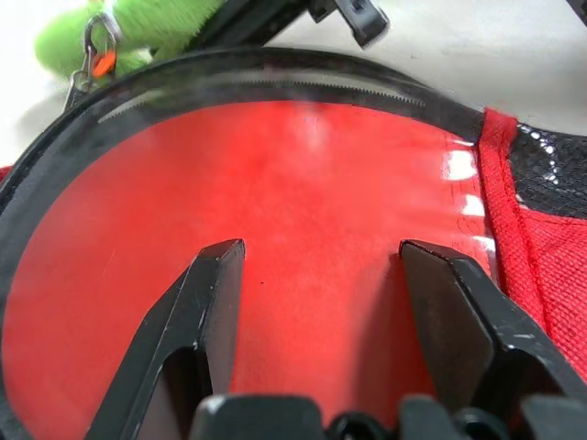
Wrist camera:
- Give me the difference in range between point x=366, y=90 and point x=61, y=223, the first being farther. I need it in inches. Tell me briefly.
- Point x=366, y=90 sits 1.0 inches further back.
- Distance from point x=425, y=335 to point x=555, y=311, in inches? Tell me briefly.
- Straight line: 1.4 inches.
- What's the as-the-crow-flies distance from point x=61, y=223 to point x=366, y=90, in inches? Tell me briefly.
- Around 4.7 inches, point to point.
